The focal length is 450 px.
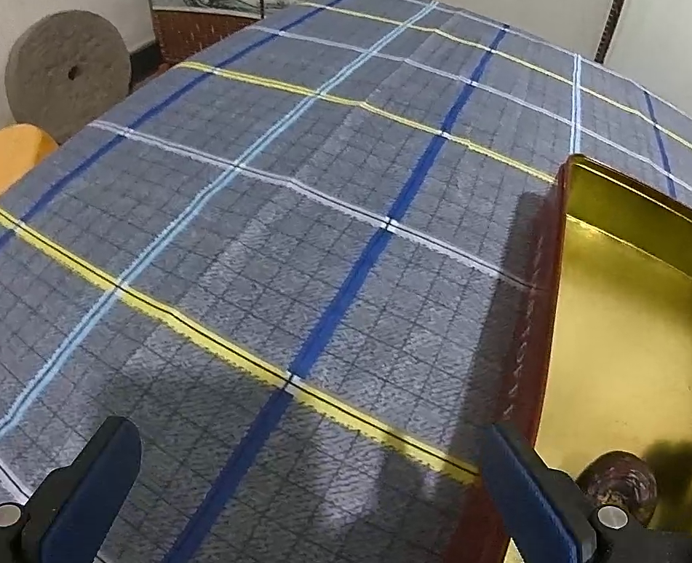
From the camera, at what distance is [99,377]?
0.179m

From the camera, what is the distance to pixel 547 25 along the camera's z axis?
2.522ft

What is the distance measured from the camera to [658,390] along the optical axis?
19.8 centimetres

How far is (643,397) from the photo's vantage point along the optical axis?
195 millimetres

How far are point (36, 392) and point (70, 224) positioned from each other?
11.2 centimetres

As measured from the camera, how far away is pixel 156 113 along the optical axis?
12.26 inches

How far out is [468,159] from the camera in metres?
0.300

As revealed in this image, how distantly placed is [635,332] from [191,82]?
38.1 cm

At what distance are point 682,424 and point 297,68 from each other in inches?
15.47

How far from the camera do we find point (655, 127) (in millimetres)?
391

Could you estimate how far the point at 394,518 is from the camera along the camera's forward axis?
15.7 centimetres

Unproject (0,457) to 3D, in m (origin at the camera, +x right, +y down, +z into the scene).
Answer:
(-0.155, 0.079, 0.146)

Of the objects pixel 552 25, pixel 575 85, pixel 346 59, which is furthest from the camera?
pixel 552 25

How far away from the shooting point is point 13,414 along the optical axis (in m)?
0.160

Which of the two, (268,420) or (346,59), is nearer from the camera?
(268,420)

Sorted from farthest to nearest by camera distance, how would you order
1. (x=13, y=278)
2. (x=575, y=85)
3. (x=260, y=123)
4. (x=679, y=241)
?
(x=575, y=85) → (x=260, y=123) → (x=679, y=241) → (x=13, y=278)

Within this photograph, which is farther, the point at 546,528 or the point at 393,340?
the point at 393,340

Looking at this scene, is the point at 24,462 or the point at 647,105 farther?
the point at 647,105

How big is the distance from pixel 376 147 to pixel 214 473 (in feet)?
0.750

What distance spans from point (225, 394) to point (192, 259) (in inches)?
3.14

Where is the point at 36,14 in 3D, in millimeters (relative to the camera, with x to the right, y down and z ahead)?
(-951, -865, 971)

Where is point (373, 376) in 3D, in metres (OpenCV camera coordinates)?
(0.012, 0.041, 0.194)

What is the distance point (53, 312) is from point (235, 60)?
0.944 feet
